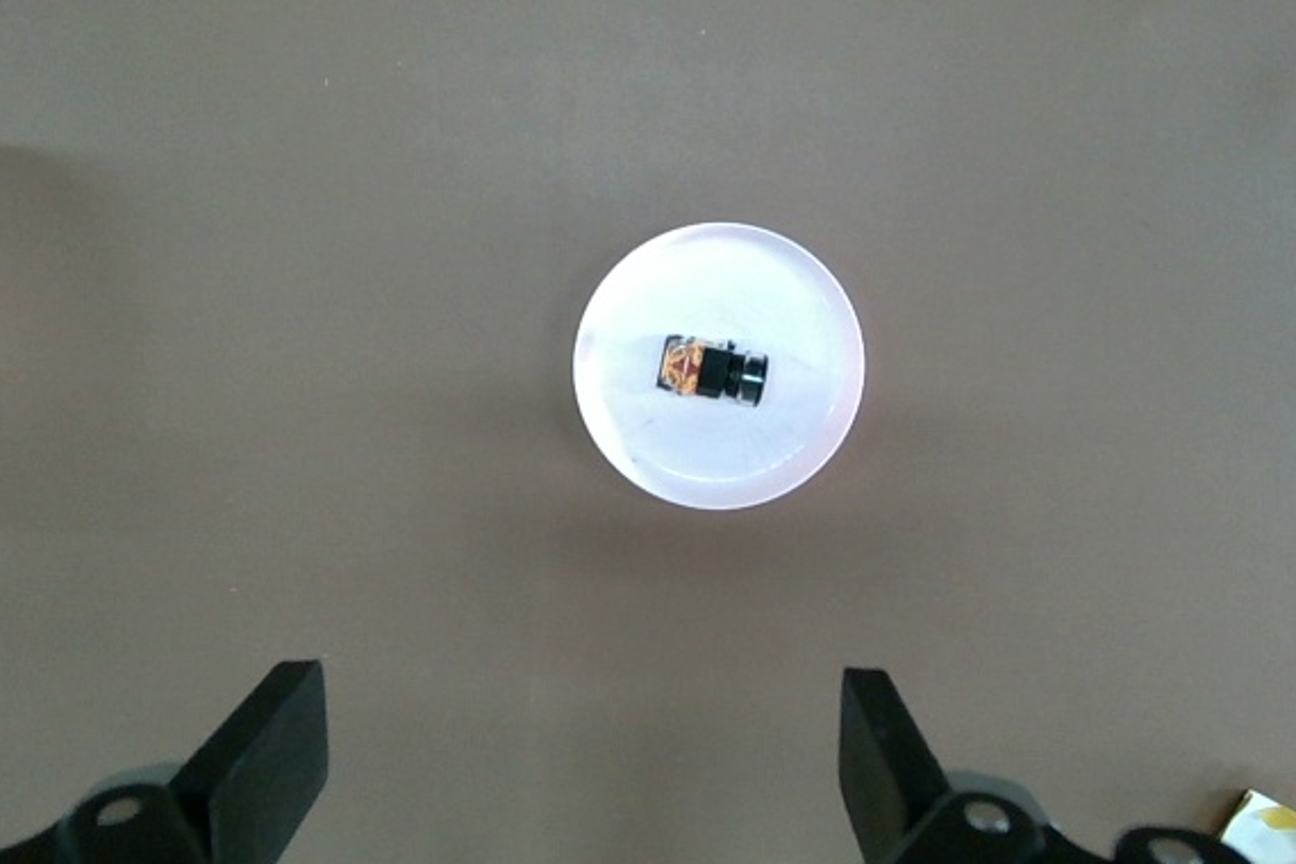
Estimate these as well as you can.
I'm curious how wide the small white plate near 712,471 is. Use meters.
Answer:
approximately 0.186 meters
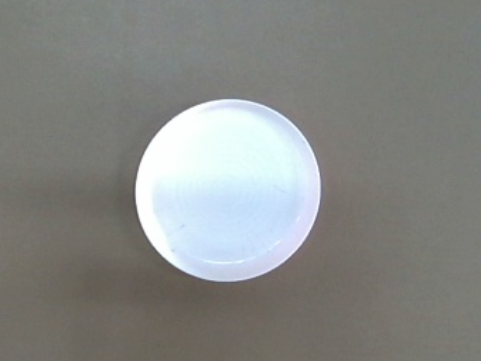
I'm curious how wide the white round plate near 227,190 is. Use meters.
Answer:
approximately 0.185 meters
